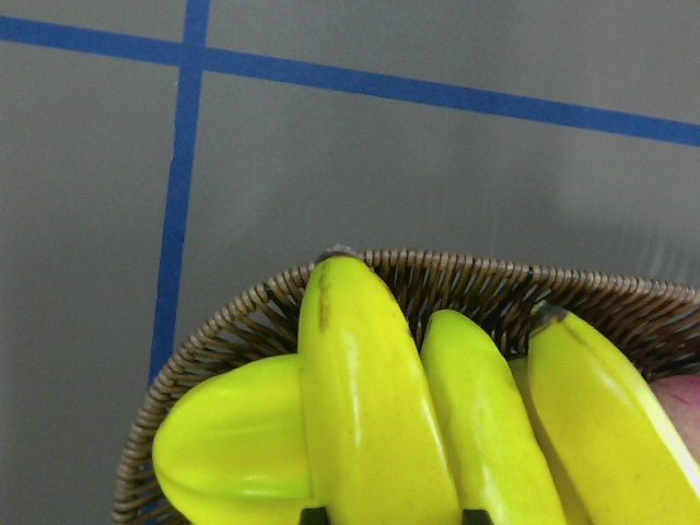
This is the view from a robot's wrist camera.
camera depth of pixel (x=263, y=222) - 23.3 centimeters
pixel (x=232, y=126) depth value - 22.7 centimeters
pixel (x=296, y=173) distance from viewpoint - 23.2 centimeters
pixel (x=220, y=241) depth - 23.3 centimeters
range to pixel (x=549, y=229) - 24.1 centimeters
depth at pixel (x=384, y=112) - 23.1 centimeters
